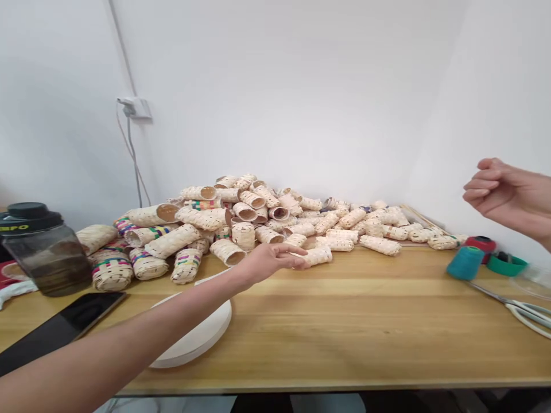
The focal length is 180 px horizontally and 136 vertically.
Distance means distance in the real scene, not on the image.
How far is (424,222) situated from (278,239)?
0.588 m

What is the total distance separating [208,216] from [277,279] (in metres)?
0.293

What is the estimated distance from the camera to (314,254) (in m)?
0.466

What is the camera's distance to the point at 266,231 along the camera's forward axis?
0.578 metres

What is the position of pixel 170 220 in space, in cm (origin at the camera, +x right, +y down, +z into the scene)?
(-31.2, 5.9, 59.6)

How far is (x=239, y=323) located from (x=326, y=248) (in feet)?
0.914

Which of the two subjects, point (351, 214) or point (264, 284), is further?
point (351, 214)

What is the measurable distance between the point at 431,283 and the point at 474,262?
4.96 inches

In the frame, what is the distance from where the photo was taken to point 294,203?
0.693 metres

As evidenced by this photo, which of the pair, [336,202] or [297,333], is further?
[336,202]

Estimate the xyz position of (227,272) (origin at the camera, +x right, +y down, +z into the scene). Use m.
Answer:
(-0.063, 0.119, 0.255)

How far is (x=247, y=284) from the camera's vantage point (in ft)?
0.843

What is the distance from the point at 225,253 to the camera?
0.476 meters

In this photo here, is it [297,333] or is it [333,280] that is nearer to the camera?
[297,333]

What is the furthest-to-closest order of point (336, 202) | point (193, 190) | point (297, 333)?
point (336, 202) → point (193, 190) → point (297, 333)

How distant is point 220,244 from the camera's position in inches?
20.47

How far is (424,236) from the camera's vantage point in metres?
0.559

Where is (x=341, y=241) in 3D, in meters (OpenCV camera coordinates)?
(0.205, 0.142, 0.532)

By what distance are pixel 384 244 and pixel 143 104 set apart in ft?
3.582

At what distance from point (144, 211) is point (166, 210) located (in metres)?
0.077

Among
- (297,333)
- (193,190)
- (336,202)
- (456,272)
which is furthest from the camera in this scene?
(336,202)

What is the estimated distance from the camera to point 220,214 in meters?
0.587

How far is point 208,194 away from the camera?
64.2 cm
